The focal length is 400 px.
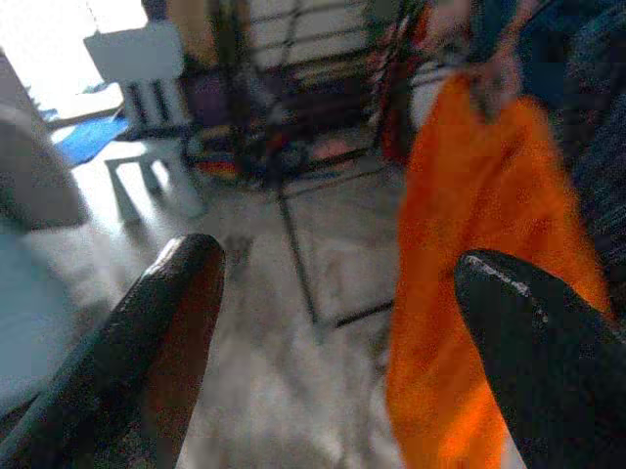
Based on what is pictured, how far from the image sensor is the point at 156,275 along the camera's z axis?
0.249ft

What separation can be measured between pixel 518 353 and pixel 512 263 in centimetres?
2.0

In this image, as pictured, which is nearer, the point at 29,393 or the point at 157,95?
the point at 29,393

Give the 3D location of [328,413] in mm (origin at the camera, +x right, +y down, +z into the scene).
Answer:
(27, 388, 862)

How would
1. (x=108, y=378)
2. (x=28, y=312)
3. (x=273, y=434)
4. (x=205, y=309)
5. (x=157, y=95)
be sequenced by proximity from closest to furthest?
(x=108, y=378), (x=205, y=309), (x=28, y=312), (x=273, y=434), (x=157, y=95)

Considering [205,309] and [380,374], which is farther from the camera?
[380,374]

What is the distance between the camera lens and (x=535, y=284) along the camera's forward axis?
7.6 centimetres

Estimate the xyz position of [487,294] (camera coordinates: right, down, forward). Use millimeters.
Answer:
(37, 13, 87)

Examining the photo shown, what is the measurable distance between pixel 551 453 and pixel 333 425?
86.2 centimetres

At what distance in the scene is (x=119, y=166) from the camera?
132.9cm

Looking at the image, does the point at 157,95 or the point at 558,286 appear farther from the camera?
the point at 157,95

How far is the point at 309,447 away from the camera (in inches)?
32.28

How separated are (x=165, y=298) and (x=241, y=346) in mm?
989

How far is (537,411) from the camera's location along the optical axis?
6.7 centimetres

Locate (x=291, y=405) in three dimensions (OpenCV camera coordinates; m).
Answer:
(-0.052, 0.380, 0.883)

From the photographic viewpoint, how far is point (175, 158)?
1.308m

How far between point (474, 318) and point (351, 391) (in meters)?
0.865

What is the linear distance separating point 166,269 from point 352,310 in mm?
990

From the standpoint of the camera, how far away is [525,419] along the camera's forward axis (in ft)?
0.233

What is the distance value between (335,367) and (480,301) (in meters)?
0.895

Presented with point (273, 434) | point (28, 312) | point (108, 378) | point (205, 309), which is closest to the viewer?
point (108, 378)

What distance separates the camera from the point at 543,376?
2.60 inches

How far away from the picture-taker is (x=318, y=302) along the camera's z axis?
3.505 ft
